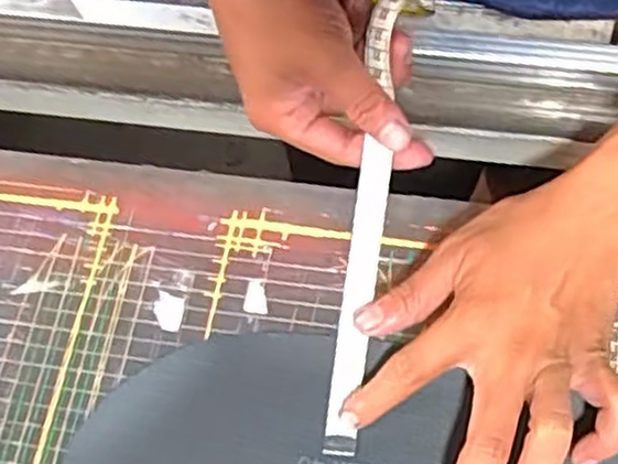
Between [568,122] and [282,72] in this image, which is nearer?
[282,72]

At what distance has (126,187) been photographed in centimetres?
47.4

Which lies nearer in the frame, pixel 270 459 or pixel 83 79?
pixel 270 459

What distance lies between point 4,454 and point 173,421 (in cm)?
9.0

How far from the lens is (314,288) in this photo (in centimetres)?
43.4

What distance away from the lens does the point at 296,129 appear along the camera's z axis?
1.330 feet

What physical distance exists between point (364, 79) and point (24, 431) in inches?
9.79

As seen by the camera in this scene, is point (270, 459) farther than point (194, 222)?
No

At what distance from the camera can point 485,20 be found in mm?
472

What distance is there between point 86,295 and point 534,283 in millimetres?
242

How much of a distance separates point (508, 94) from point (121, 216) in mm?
230

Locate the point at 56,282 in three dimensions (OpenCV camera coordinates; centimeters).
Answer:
(-13.6, 2.7, 45.9)

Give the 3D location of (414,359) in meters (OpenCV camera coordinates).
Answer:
(0.050, 0.061, 0.381)

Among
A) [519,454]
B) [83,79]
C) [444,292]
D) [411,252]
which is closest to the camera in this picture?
[519,454]

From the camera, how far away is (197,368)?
0.419 m

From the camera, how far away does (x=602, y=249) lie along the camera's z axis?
0.362 metres

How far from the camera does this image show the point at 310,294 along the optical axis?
434mm

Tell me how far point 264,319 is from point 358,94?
5.14 inches

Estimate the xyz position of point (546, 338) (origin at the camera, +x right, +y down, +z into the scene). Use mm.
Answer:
(109, 49, 359)

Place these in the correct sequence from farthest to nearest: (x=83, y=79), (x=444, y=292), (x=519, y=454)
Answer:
(x=83, y=79) → (x=444, y=292) → (x=519, y=454)

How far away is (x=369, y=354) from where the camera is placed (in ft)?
1.353

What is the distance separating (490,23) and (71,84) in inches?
10.04

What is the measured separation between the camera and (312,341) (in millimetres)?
413
